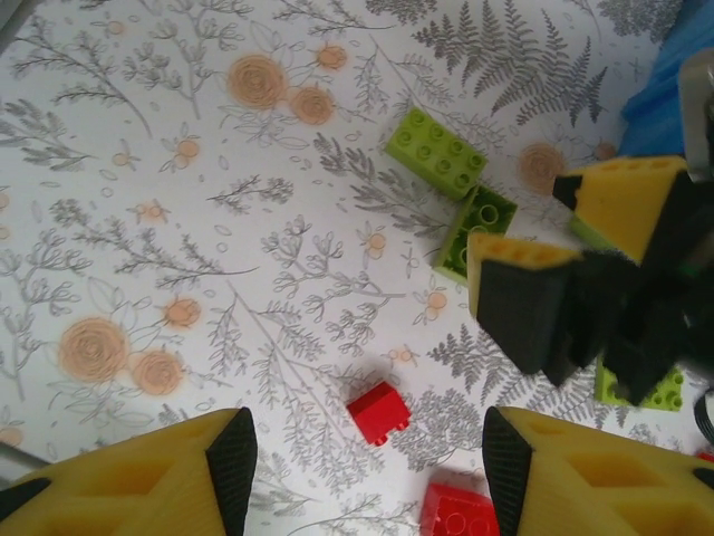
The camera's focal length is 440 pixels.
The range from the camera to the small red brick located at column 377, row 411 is 26 centimeters.
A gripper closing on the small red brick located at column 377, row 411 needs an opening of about 3 centimeters.
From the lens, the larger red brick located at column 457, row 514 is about 27 centimeters away.
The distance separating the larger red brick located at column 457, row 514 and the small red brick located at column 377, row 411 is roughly 8 centimeters.
